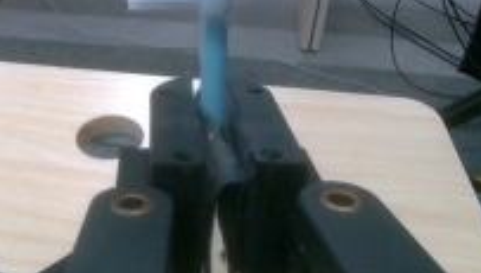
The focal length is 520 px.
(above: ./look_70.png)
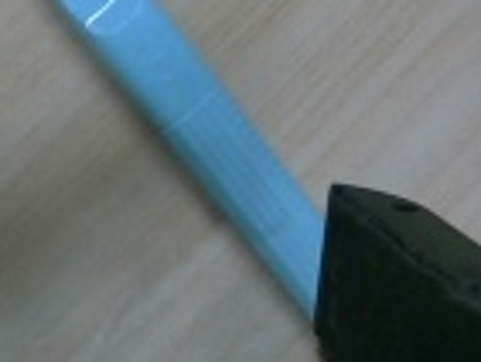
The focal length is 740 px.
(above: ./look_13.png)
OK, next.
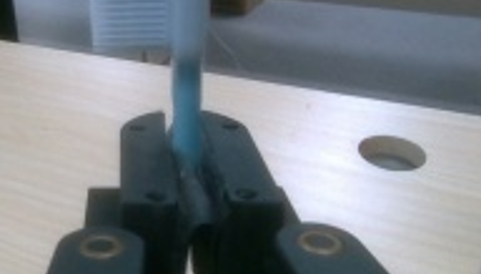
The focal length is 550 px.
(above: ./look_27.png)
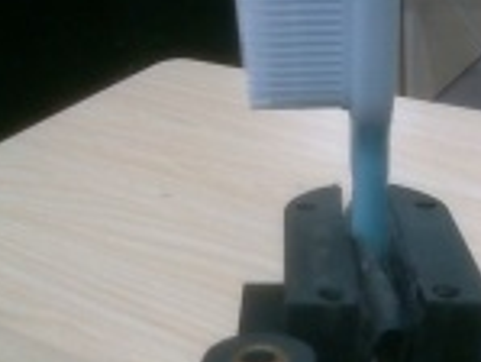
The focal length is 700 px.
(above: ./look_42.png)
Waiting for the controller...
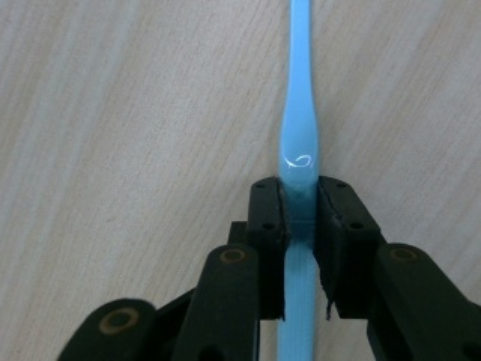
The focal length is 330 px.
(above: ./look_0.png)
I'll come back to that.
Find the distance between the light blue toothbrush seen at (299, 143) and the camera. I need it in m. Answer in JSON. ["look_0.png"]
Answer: {"estimate_m": 0.09}
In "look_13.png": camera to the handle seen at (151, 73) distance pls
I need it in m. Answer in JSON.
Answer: {"estimate_m": 0.12}
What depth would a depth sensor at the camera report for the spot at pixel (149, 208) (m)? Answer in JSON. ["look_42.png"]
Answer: {"estimate_m": 0.47}
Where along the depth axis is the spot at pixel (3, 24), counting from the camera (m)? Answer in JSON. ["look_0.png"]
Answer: {"estimate_m": 0.11}
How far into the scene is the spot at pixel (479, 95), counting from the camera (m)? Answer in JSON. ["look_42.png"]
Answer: {"estimate_m": 1.92}
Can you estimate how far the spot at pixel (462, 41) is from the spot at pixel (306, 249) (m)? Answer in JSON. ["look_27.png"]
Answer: {"estimate_m": 2.30}
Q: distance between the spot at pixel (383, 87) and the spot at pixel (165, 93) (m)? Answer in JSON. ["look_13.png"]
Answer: {"estimate_m": 0.04}
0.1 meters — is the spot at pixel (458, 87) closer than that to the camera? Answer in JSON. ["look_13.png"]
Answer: {"estimate": false}
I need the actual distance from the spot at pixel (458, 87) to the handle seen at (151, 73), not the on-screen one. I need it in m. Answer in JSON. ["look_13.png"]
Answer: {"estimate_m": 0.06}
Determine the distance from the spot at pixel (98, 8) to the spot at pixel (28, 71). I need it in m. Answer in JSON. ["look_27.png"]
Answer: {"estimate_m": 0.53}
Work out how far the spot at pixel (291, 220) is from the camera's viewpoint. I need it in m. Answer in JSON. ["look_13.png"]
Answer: {"estimate_m": 0.14}
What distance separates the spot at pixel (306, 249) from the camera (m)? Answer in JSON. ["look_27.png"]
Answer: {"estimate_m": 0.07}
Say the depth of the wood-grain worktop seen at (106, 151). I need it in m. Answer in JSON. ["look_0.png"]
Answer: {"estimate_m": 0.11}
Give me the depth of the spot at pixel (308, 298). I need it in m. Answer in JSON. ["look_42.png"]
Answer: {"estimate_m": 0.08}
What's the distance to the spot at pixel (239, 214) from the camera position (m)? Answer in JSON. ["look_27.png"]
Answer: {"estimate_m": 0.08}
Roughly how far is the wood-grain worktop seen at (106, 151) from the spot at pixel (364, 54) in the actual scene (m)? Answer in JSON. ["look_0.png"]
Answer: {"estimate_m": 0.09}
